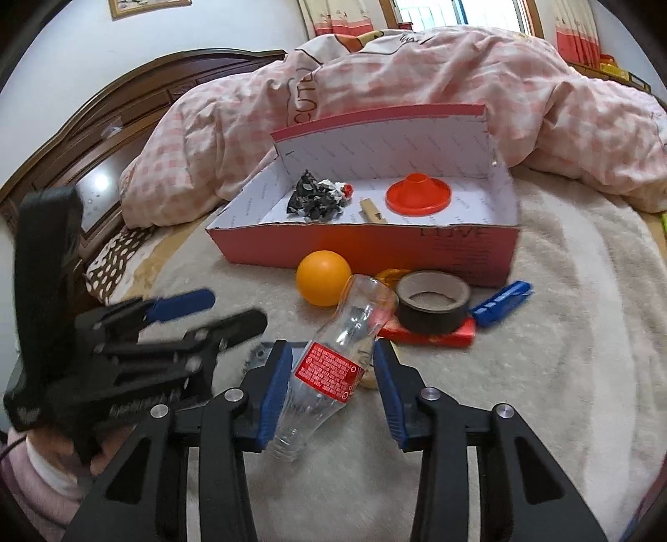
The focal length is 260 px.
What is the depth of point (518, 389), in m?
0.107
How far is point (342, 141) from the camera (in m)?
0.281
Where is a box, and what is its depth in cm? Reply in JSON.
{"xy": [371, 149], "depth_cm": 27.7}
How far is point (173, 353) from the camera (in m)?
0.099
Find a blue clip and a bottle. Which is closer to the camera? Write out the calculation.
Blue clip: at (496, 307), depth ≈ 13.6 cm
Bottle: at (334, 360), depth ≈ 10.6 cm
Compare the depths: 10.6 < 13.6
Answer: bottle
